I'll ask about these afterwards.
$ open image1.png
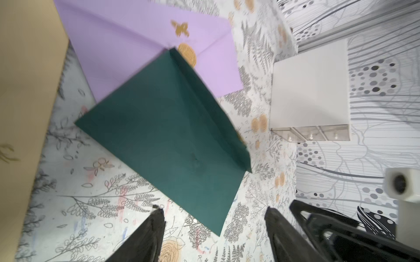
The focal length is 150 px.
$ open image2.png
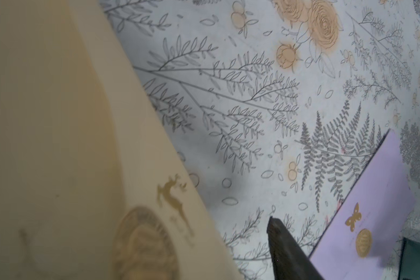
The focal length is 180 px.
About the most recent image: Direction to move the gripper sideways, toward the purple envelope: right.
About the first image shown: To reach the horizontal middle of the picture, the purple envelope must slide right.
